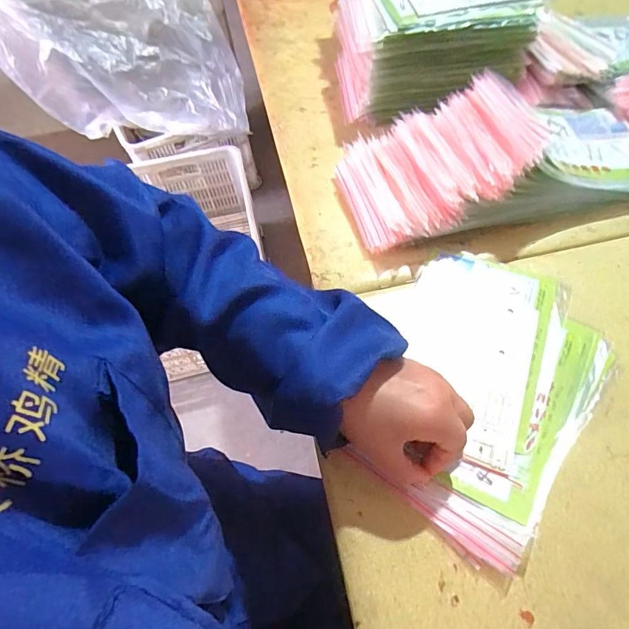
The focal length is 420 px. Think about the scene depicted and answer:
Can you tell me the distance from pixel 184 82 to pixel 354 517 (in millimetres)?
1359

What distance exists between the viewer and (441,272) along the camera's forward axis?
462 mm

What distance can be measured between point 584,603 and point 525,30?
65.0 cm

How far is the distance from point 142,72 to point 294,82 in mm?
785

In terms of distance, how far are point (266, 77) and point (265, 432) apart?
2.659 ft

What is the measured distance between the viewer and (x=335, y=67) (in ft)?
2.30

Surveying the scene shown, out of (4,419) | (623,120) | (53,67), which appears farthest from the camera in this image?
(53,67)

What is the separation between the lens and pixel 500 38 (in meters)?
0.56

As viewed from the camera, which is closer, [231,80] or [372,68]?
[372,68]

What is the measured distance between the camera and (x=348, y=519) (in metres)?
0.33

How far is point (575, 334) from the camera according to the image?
0.40 meters

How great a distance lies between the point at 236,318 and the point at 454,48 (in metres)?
0.50

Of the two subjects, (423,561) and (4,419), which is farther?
(423,561)

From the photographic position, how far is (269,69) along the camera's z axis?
2.467 feet

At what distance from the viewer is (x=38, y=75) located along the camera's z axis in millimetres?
1288

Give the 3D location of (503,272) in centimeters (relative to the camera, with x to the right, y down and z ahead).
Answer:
(21.3, -4.7, 45.2)

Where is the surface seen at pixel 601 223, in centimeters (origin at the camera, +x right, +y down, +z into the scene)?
(34.5, -10.8, 47.9)

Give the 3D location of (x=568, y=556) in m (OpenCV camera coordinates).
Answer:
(0.196, 0.186, 0.293)

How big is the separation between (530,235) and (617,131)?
21.1 centimetres

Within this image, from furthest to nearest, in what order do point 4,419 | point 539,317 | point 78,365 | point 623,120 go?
point 623,120, point 539,317, point 78,365, point 4,419

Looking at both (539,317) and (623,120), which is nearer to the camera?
(539,317)

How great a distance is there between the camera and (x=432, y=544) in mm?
309

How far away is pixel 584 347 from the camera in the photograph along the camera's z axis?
390 mm
